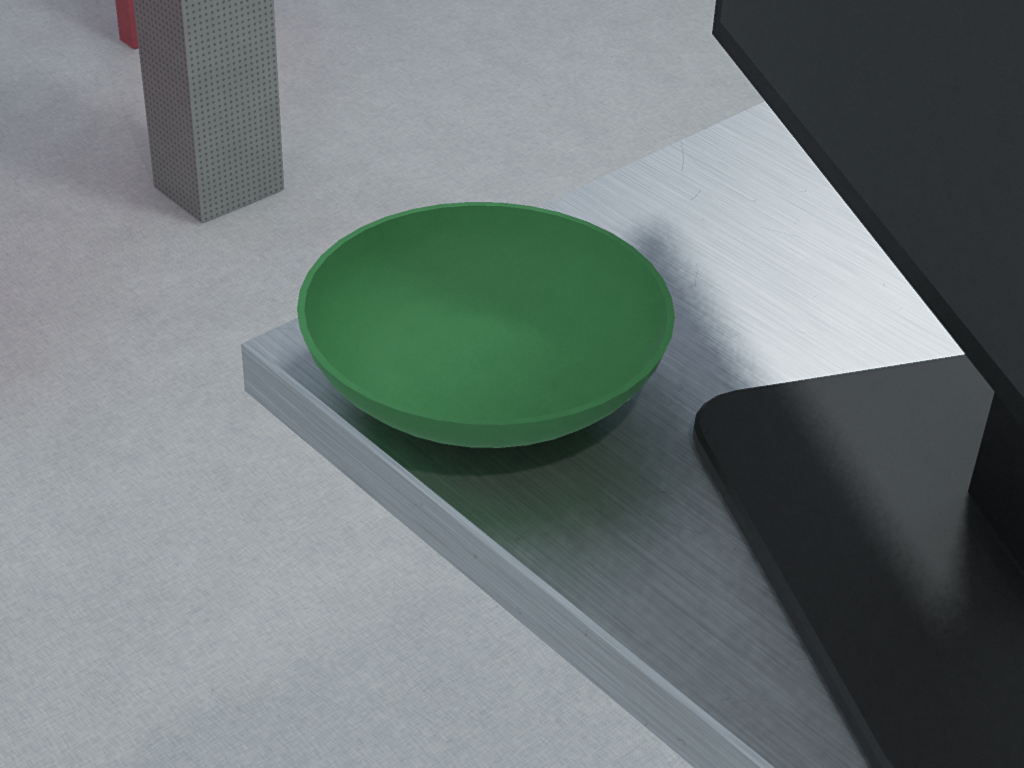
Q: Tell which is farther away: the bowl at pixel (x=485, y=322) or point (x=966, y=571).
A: bowl at pixel (x=485, y=322)
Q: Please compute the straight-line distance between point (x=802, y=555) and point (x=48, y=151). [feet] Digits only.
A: 6.1
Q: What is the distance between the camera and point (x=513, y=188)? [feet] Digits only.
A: 7.4
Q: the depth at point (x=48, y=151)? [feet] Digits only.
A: 7.6
